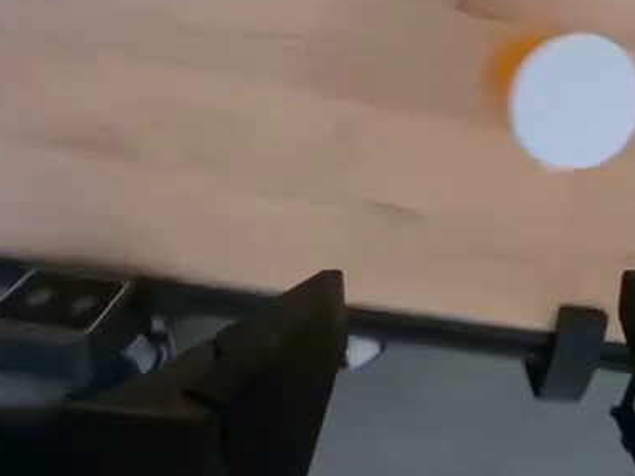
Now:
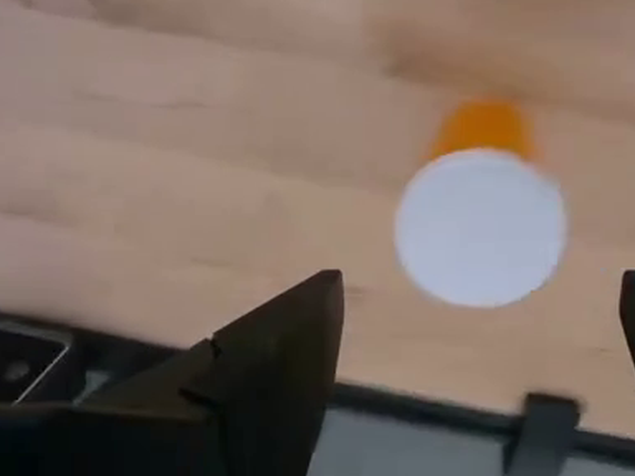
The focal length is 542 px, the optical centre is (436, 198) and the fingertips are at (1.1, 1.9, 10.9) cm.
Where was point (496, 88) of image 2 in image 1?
[542, 21]
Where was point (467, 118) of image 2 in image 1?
[517, 47]
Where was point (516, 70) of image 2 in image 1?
[559, 5]
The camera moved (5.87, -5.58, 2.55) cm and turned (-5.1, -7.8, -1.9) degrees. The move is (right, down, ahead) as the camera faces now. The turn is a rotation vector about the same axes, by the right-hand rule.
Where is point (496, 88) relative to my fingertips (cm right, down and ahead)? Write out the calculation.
In image 1: (542, 21)
Lens distortion: small
With the camera's turn undone = (542, 21) rotated by (5.1, 7.8, 1.9) degrees = (634, -37)
Disparity in x = 634 - 496 = 138 px
Pixels from centre = 634 - 436 = 198 px
Depth = (focal length * move right - pixels from centre * move ahead) / disparity = (542 * 5.87 - 198 * 2.55) / 138 = (3181.54 - 504.9) / 138 = 2676.64 / 138 = 19.4 cm
Right of the camera = (x - centre x) * depth / focal length = (496 - 436) * 19.4 / 542 = 2.1 cm
Down from the camera = (y - centre y) * depth / focal length = (88 - 198) * 19.4 / 542 = -3.9 cm
Offset = (right, down, depth) - fingertips = (2.1, -3.9, 19.4) - (1.1, 1.9, 10.9) = (1.0, -5.8, 8.5) cm
Between the fingers? no
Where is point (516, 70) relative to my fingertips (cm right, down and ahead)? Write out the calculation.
In image 1: (559, 5)
Lens distortion: small
With the camera's turn undone = (559, 5) rotated by (5.1, 7.8, 1.9) degrees = (654, -55)
Disparity in x = 654 - 516 = 138 px
Pixels from centre = 654 - 436 = 218 px
Depth = (focal length * move right - pixels from centre * move ahead) / disparity = (542 * 5.87 - 218 * 2.55) / 138 = (3181.54 - 555.9) / 138 = 2625.64 / 138 = 19.0 cm
Right of the camera = (x - centre x) * depth / focal length = (516 - 436) * 19.0 / 542 = 2.8 cm
Down from the camera = (y - centre y) * depth / focal length = (70 - 198) * 19.0 / 542 = -4.5 cm
Offset = (right, down, depth) - fingertips = (2.8, -4.5, 19.0) - (1.1, 1.9, 10.9) = (1.7, -6.4, 8.1) cm
Between the fingers? no
